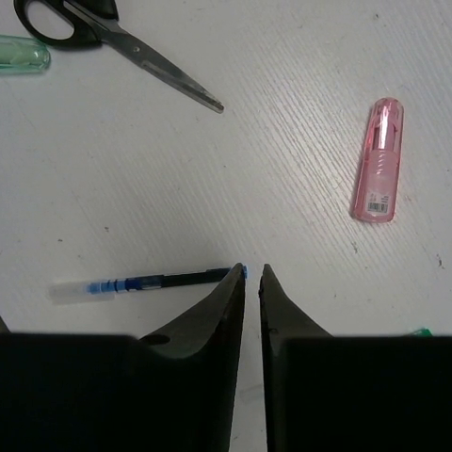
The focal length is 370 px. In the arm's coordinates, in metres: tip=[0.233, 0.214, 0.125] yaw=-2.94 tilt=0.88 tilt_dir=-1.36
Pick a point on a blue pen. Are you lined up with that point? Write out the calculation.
Blue pen: pixel (145, 282)
Where the gripper would land if lowered straight down: (259, 253)
Gap right in the image ≈ -0.079 m
Gap up in the image ≈ -0.022 m
Image right, in the arm's axes = (cos(yaw), sin(yaw)) = (cos(-2.94), sin(-2.94)) = (-0.980, -0.200)
Image up, in the arm's axes = (-sin(yaw), cos(yaw)) = (0.200, -0.980)
Move = gap right × image right + gap up × image up = -0.079 × (-0.980, -0.200) + (-0.022) × (0.200, -0.980) = (0.073, 0.037) m
New position = tip + move = (0.233, 0.214) + (0.073, 0.037) = (0.306, 0.251) m
Length of the move = √(0.073² + 0.037²) = 0.082 m
Lined up (within 0.02 m)? 0.082 ≥ 0.02, so no
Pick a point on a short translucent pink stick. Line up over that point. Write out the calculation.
Short translucent pink stick: pixel (379, 160)
Where the gripper would land if lowered straight down: (259, 253)
Gap right in the image ≈ 0.080 m
Gap up in the image ≈ 0.064 m
Image right, in the arm's axes = (cos(yaw), sin(yaw)) = (cos(-2.94), sin(-2.94)) = (-0.980, -0.200)
Image up, in the arm's axes = (-sin(yaw), cos(yaw)) = (0.200, -0.980)
Move = gap right × image right + gap up × image up = 0.080 × (-0.980, -0.200) + 0.064 × (0.200, -0.980) = (-0.066, -0.079) m
New position = tip + move = (0.233, 0.214) + (-0.066, -0.079) = (0.167, 0.135) m
Length of the move = √((-0.066)² + (-0.079)²) = 0.103 m
Lined up already (within 0.02 m)? 0.103 ≥ 0.02, so no
